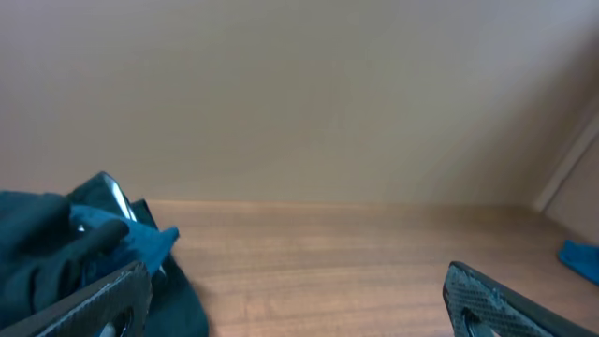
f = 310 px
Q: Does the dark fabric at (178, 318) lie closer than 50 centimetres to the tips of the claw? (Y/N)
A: Y
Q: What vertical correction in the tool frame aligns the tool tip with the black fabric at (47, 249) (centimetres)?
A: Down: 13.1 centimetres
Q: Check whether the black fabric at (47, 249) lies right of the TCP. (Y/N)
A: N
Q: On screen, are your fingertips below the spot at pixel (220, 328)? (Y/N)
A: N
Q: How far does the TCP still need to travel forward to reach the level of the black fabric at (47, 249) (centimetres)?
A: About 16.1 centimetres
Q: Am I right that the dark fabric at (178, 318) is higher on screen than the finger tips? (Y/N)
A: N
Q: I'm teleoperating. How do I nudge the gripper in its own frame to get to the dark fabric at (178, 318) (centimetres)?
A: Left: 15.0 centimetres / down: 25.8 centimetres / forward: 18.2 centimetres
